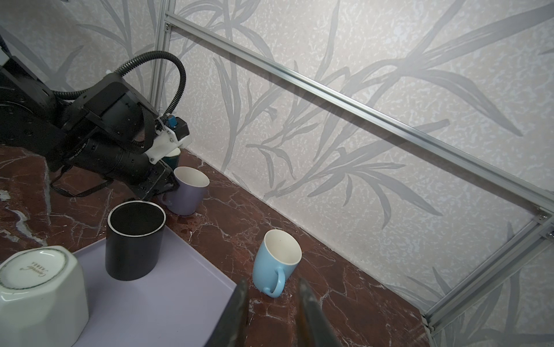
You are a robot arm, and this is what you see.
Prompt: From the camera's view, which side of the lilac mug at pixel (181, 200), right or left, is farther from the gripper?
(a) right
(b) left
Response: (b) left

Prompt: Were the photo reflected across its vertical midline, where would the black mug at pixel (137, 217) end up, right or left?
(a) right
(b) left
Response: (a) right

Prompt: If this photo were printed on thin paper and viewed from the back against a light, which side would the lilac mug at pixel (181, 200) be on, left or right?
(a) left
(b) right
Response: (b) right

Prompt: If this image is rotated 90 degrees counterclockwise, would the black mug at pixel (137, 217) end up above or below the gripper?
(a) below
(b) above
Response: (a) below

